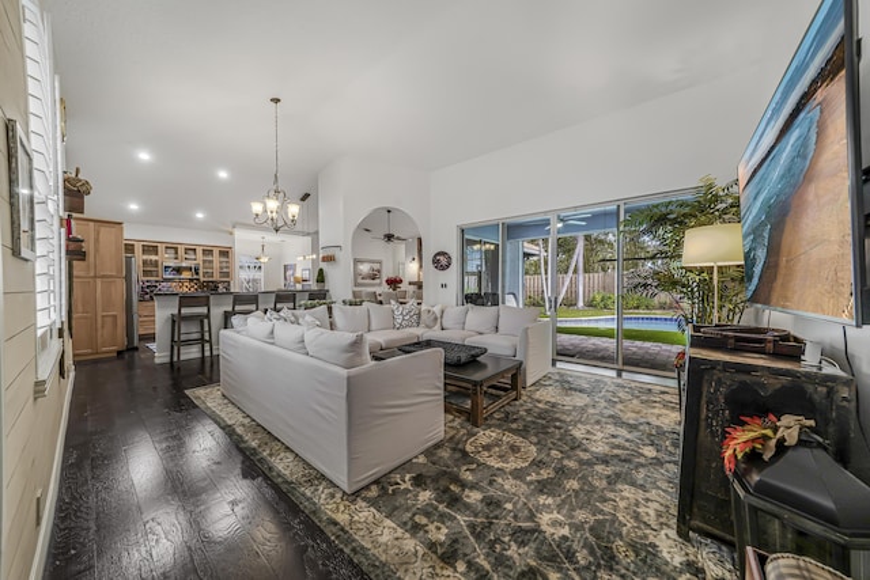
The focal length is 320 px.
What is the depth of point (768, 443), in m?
1.060
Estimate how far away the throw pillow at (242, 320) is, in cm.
341.8
